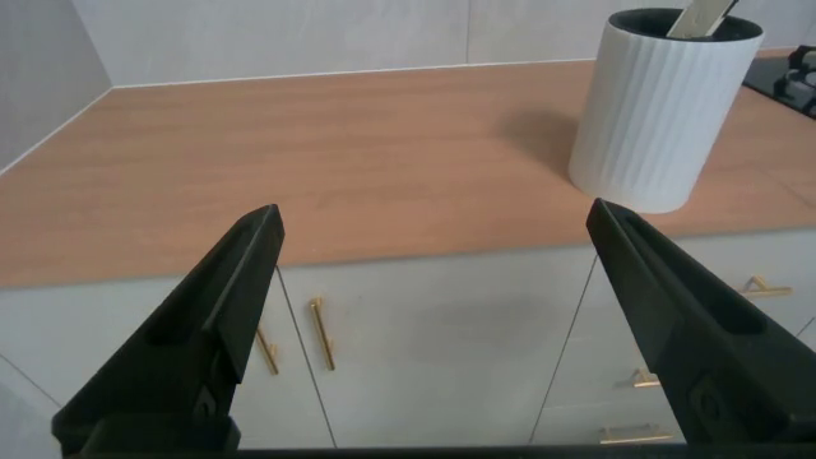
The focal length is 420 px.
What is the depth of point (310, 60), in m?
0.865
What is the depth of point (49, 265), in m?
0.455
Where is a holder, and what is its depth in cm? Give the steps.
Pixel: (663, 109)
Opposite edges: (595, 66), (722, 125)
Apparent size = √((722 − 595)² + (125 − 66)²) = 140 px
True size ≈ 14.0 cm
Distance from the camera = focal length × true size ÷ apparent size = 420 × 14.0 ÷ 140 = 42.0 cm
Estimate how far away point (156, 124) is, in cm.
71.7
